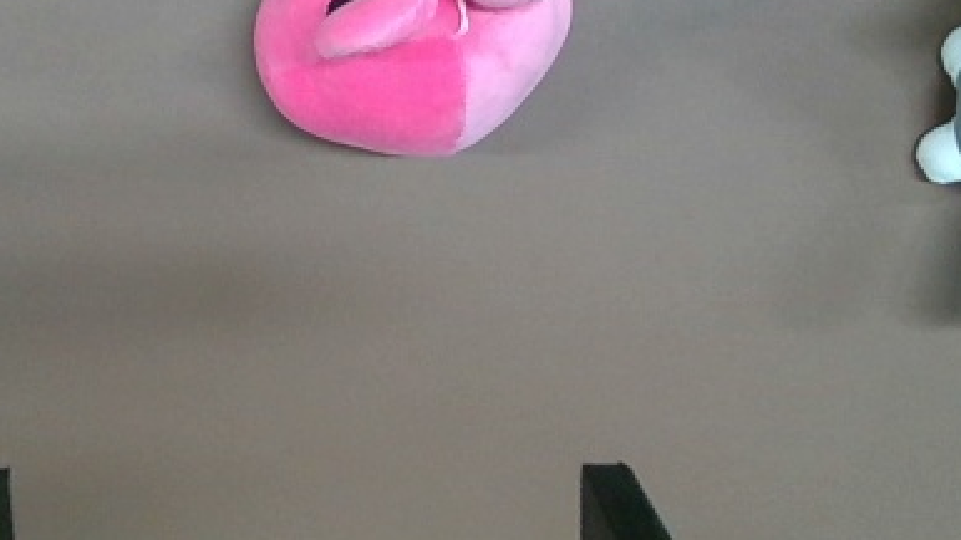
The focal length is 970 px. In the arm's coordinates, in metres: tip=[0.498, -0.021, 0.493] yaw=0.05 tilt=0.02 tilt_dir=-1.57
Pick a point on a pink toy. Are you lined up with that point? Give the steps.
Pink toy: at (409, 28)
Going straight down, the gripper lands at: (337, 135)
Error right in the picture ~ 0.037 m
Error up in the picture ~ 0.065 m
Picture right, in the arm's axes = (cos(yaw), sin(yaw)) = (cos(0.05), sin(0.05)) = (0.999, 0.050)
Picture up, in the arm's axes = (-sin(yaw), cos(yaw)) = (-0.050, 0.999)
Move = error right * picture right + error up * picture up = 0.037 * (0.999, 0.050) + 0.065 * (-0.050, 0.999) = (0.034, 0.067) m
New position = tip + move = (0.498, -0.021) + (0.034, 0.067) = (0.532, 0.046) m
Length of the move = sqrt(0.034**2 + 0.067**2) = 0.075 m
Lined up (within 0.02 m)? 0.075 >= 0.02, so no
